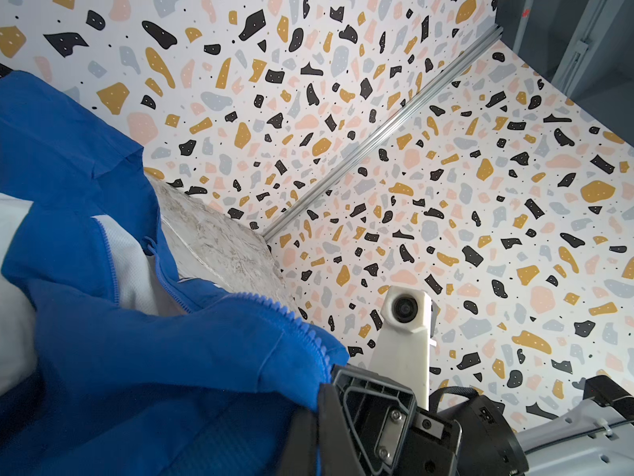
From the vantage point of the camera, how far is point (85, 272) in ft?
0.918

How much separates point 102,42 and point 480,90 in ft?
3.030

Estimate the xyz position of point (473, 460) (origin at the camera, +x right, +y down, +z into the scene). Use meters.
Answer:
(0.123, 0.162, 0.201)

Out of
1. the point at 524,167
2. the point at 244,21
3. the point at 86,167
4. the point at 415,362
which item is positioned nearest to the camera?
the point at 415,362

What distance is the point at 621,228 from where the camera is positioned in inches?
25.22

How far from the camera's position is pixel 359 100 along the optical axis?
0.762 metres

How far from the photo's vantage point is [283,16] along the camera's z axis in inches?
20.74

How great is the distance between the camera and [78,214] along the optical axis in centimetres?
29.6

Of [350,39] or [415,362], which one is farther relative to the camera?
[350,39]

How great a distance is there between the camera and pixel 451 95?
0.849m

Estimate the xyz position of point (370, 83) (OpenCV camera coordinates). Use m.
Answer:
(0.144, -0.388, 0.743)

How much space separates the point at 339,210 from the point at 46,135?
70.5 centimetres

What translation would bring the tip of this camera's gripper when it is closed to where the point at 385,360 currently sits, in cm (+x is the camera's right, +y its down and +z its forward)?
(5.5, 3.5, 11.3)

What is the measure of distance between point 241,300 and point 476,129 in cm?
92.4

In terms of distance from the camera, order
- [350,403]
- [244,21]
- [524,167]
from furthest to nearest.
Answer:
[524,167] → [244,21] → [350,403]

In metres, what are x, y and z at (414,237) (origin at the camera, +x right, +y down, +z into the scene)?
(0.291, 0.001, 0.801)

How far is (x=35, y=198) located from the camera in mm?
269

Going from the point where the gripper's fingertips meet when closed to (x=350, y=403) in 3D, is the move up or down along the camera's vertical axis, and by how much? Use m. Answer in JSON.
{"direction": "down", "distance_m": 0.042}

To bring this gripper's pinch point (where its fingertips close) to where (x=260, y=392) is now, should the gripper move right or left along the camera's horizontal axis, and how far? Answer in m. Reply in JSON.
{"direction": "left", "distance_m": 0.018}

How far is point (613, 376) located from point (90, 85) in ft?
3.749

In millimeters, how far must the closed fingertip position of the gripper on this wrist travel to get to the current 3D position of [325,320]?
750

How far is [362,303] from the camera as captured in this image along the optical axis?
2.608 feet

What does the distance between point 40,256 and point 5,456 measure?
0.177 meters

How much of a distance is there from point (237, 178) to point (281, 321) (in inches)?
27.21

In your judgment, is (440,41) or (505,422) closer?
(505,422)

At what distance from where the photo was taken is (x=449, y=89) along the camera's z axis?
856 mm

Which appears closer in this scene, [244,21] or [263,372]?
[263,372]
